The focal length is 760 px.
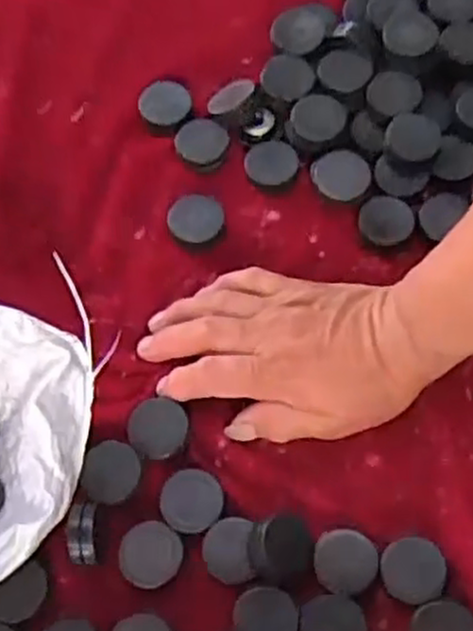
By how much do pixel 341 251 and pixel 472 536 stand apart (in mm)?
184

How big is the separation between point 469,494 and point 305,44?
292mm

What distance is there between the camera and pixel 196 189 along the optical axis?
18.68 inches

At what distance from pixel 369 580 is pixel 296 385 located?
4.32 inches

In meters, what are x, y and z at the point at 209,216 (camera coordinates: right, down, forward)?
(-0.015, -0.058, 0.463)

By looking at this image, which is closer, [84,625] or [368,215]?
[84,625]

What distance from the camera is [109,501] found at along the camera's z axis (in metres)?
0.40

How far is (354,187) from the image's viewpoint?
46.2cm

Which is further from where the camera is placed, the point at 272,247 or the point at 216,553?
the point at 272,247

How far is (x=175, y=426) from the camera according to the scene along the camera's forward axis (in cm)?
41.3

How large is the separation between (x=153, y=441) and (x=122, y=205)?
15.9cm

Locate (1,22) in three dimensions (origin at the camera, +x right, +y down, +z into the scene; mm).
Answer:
(-151, -188, 524)

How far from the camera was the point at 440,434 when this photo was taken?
413mm

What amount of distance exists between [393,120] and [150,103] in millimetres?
150

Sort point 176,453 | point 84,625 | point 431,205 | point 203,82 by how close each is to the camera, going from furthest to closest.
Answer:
point 203,82, point 431,205, point 176,453, point 84,625

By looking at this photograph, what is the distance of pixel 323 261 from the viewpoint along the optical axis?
47.1 cm

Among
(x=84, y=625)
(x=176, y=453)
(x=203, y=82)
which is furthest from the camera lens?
(x=203, y=82)

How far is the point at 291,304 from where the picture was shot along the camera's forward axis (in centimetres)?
41.5

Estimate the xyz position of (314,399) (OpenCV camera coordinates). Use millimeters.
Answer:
(41, 44, 392)

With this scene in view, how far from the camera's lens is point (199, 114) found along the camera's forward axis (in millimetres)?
507

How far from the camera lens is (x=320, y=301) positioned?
41.1 centimetres

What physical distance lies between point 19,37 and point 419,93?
26.0 cm

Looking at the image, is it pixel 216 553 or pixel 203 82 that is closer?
pixel 216 553
